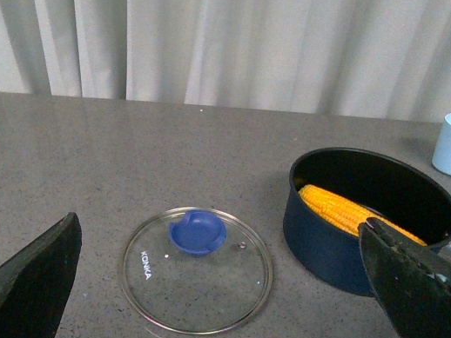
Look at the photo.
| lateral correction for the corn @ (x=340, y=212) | right |
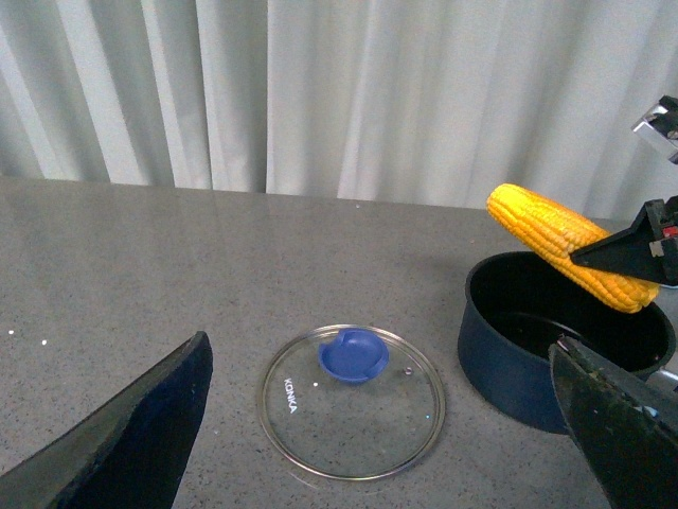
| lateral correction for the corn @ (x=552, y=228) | right |
